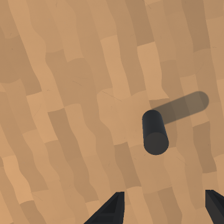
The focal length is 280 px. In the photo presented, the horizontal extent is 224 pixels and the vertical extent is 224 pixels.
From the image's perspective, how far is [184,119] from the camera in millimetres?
369

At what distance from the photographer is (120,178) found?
40.4 cm

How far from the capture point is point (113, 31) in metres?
0.342

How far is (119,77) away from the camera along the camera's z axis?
35.9cm

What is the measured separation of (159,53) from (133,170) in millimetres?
169

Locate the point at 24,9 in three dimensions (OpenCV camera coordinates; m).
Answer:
(-0.103, -0.121, 0.344)

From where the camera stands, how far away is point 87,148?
39.3cm

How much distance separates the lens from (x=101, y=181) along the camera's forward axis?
40.8 centimetres

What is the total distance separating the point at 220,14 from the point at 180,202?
0.271 m

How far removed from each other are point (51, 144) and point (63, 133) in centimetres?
2.3

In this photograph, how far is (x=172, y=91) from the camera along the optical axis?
1.178ft

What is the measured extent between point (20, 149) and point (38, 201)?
85 mm

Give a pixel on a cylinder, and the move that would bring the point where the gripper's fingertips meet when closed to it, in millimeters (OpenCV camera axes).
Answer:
[154,133], offset (17, -23, 148)

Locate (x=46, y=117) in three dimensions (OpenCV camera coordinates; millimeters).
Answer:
(-87, 8, 384)

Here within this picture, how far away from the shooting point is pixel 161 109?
1.205 feet
